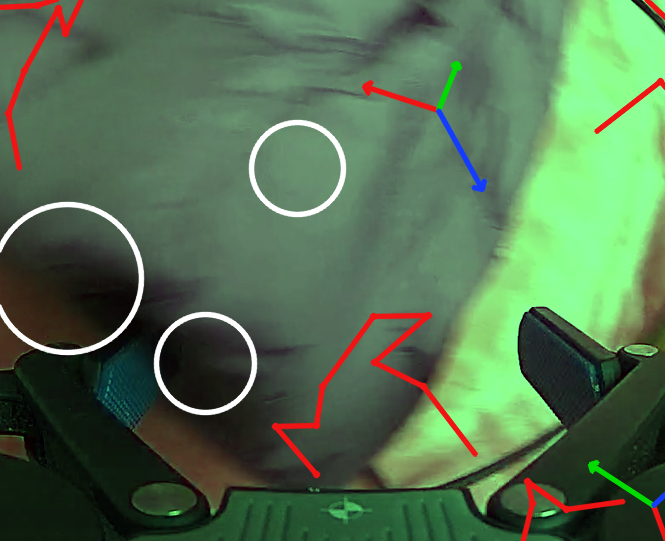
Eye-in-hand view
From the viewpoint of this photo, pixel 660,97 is twenty-five centimetres away.
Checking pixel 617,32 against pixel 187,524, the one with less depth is pixel 187,524.
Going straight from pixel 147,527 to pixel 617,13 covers twenty-nine centimetres.
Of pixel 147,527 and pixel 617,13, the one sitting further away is pixel 617,13.
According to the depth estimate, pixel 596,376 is ten centimetres from the camera.
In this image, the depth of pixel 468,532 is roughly six centimetres.
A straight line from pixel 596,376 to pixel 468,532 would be five centimetres long.
